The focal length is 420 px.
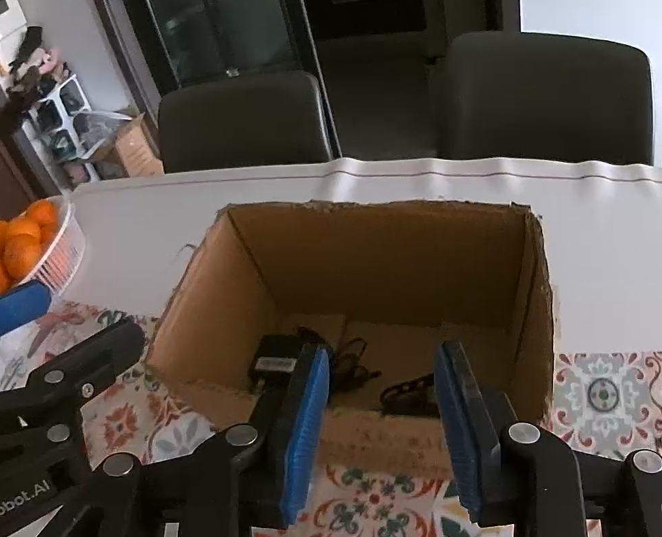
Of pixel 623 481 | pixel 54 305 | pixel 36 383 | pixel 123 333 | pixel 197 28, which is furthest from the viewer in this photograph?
pixel 197 28

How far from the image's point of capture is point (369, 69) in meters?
2.557

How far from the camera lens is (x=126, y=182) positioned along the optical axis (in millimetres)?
754

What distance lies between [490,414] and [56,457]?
106 millimetres

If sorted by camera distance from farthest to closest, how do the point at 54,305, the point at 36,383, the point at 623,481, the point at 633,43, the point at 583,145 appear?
the point at 633,43, the point at 583,145, the point at 54,305, the point at 36,383, the point at 623,481

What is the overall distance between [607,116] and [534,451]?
694 mm

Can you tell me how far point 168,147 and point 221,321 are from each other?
564 millimetres

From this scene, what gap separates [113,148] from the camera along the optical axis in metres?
1.613

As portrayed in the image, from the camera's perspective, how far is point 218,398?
9.30 inches

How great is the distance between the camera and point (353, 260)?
0.330 meters

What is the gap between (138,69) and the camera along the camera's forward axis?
5.047ft

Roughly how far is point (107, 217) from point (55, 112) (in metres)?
1.351

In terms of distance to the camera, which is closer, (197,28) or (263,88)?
(263,88)

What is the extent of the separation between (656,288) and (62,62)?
2.238 metres

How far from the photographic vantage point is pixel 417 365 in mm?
350

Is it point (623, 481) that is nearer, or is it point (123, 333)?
point (623, 481)

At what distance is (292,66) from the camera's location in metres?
1.467

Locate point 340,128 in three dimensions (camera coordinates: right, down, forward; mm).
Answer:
(39, -718, 2088)

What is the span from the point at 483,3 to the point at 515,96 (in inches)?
33.96

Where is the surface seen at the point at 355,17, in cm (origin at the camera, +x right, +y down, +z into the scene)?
(14.3, -194.3, 284.2)

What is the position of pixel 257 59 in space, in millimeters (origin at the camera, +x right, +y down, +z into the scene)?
(-309, -812, 1491)

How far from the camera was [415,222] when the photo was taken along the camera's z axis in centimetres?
28.1

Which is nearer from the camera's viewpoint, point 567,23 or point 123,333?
point 123,333
